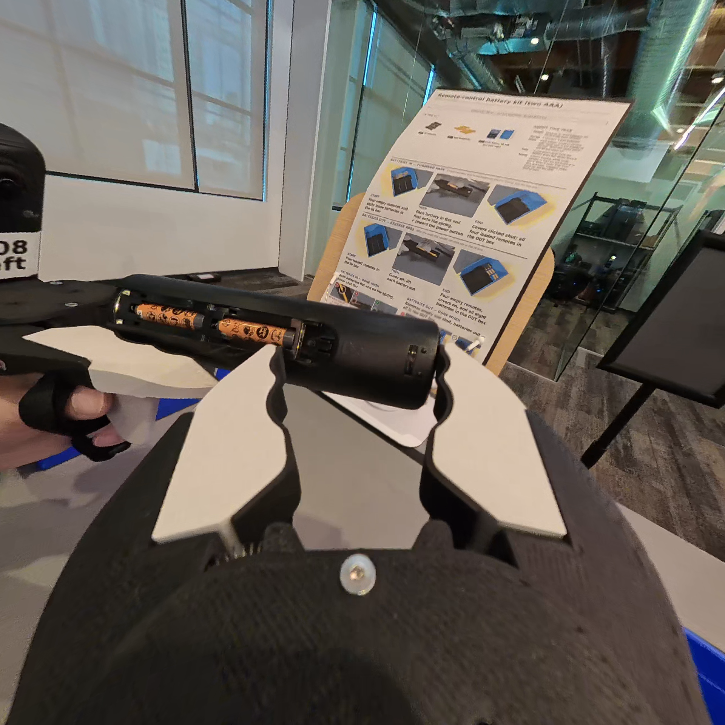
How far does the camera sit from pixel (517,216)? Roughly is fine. Roughly 39 centimetres from the viewpoint.
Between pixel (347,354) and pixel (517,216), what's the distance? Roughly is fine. ~37 centimetres
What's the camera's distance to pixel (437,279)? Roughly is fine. Its depth is about 43 centimetres.
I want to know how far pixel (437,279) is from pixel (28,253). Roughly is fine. About 40 centimetres, straight-line.
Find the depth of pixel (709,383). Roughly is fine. About 65 centimetres from the camera.
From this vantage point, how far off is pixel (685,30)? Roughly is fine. The camera is 266 centimetres from pixel (685,30).
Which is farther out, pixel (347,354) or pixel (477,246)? It's pixel (477,246).
